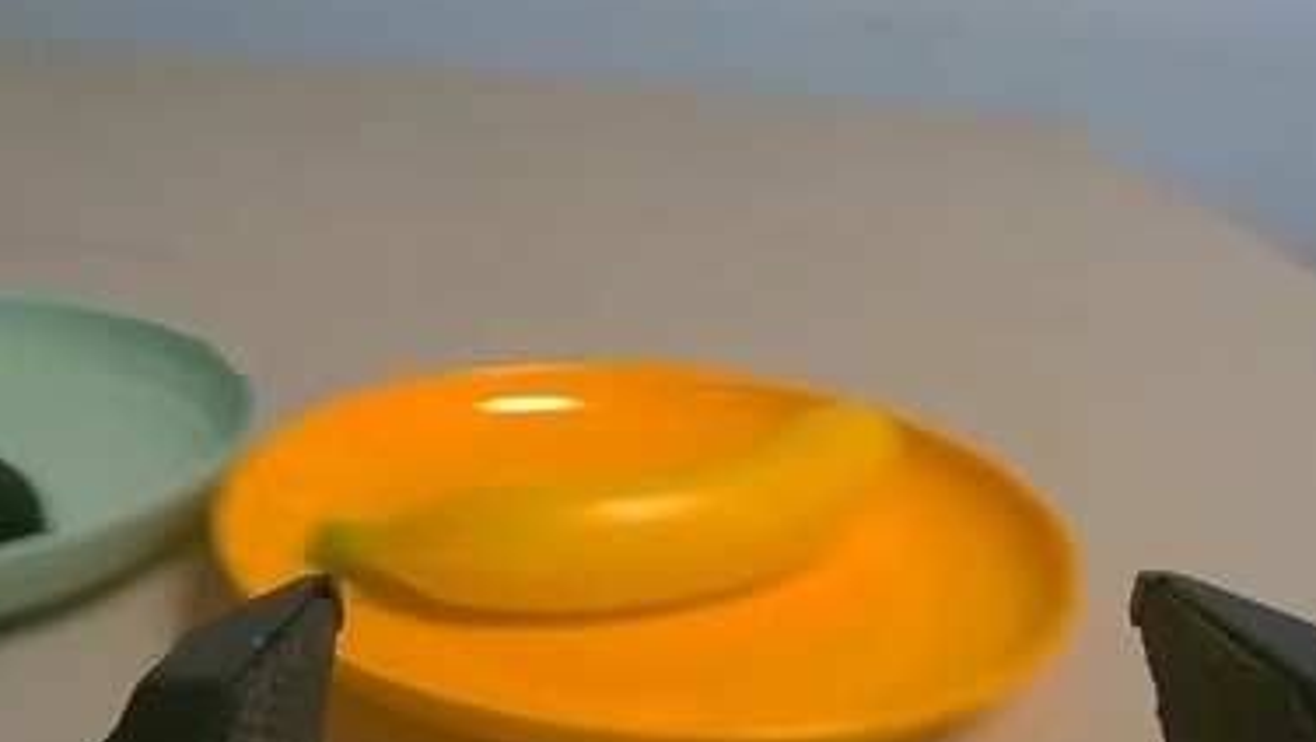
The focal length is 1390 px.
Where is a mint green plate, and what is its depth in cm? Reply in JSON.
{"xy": [117, 411], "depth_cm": 38.1}
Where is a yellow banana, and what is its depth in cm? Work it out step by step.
Pixel: (705, 526)
Opposite edges: (602, 476), (632, 606)
Span in the image = sqrt((632 - 602)**2 + (606 - 476)**2) = 133 px
Actual span ~ 2.9 cm
Distance from the camera = focal length * actual span / span in the image = 1390 * 2.9 / 133 = 30.3 cm
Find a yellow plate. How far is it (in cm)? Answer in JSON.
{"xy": [946, 596], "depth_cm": 31.7}
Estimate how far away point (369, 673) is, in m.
0.260
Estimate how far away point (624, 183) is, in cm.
71.2
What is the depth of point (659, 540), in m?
0.300
